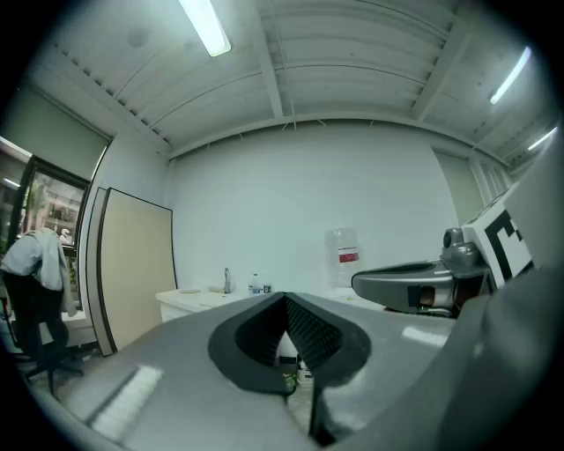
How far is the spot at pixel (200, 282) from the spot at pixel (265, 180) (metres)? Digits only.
1.38
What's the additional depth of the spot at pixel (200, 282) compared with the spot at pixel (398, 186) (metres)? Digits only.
0.18
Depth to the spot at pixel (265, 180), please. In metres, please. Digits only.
1.39
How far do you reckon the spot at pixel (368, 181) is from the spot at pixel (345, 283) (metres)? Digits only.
1.04
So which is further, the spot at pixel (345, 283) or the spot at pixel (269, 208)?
spot at pixel (269, 208)
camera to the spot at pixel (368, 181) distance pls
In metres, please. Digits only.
1.20
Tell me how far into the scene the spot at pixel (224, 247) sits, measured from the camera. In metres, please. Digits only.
1.33
